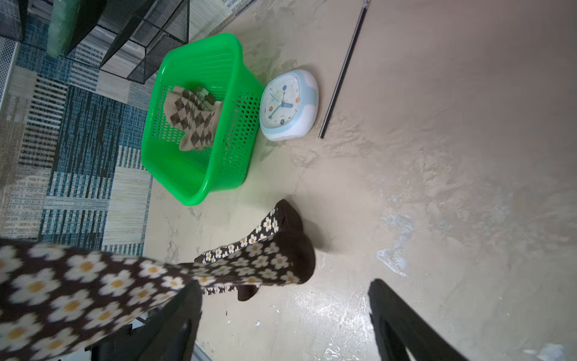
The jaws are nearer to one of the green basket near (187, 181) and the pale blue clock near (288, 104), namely the pale blue clock.
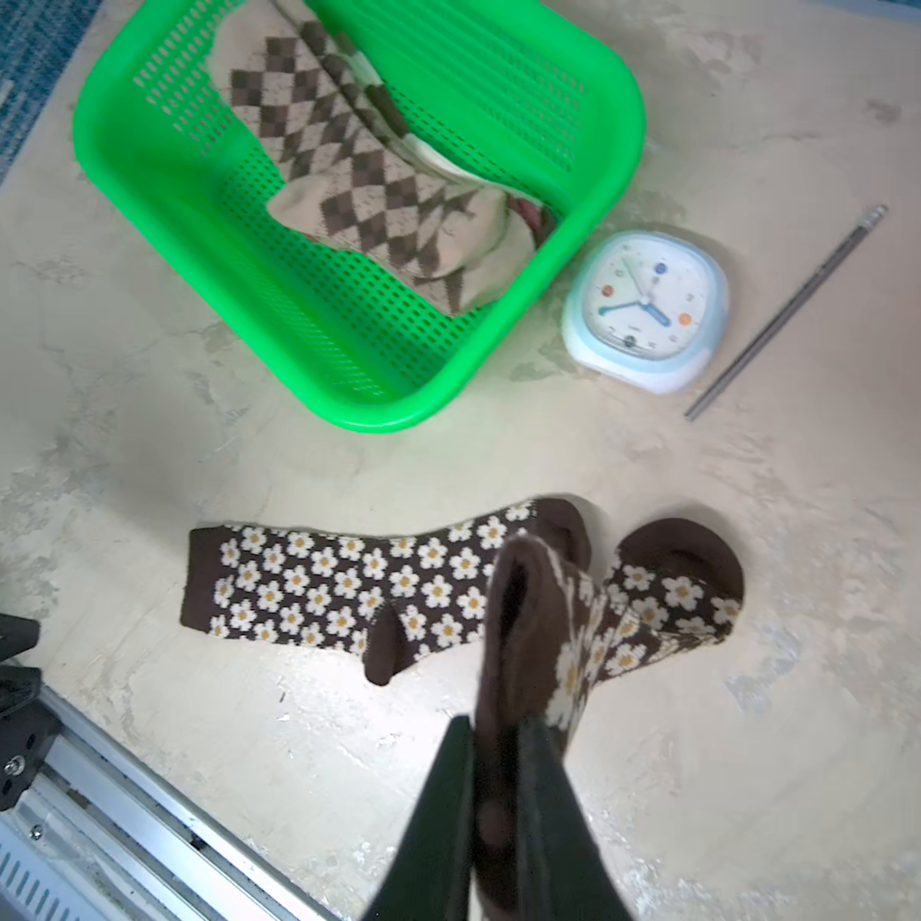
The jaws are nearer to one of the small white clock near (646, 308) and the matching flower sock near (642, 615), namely the matching flower sock.
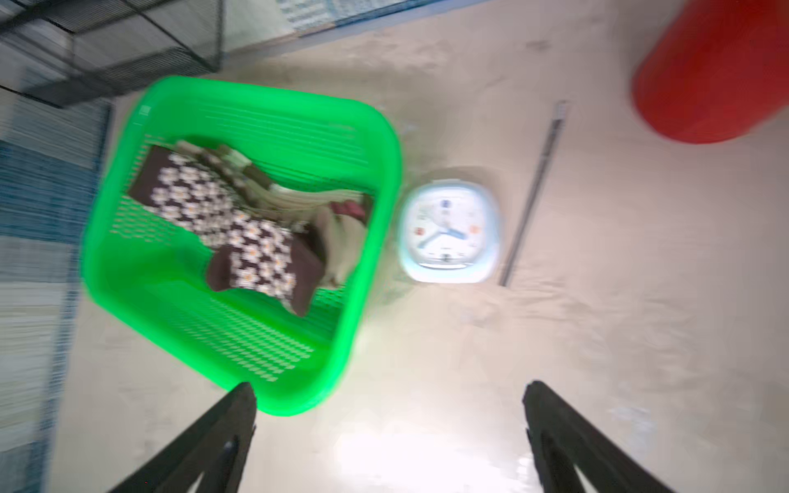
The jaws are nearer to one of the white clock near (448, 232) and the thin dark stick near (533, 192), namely the white clock.
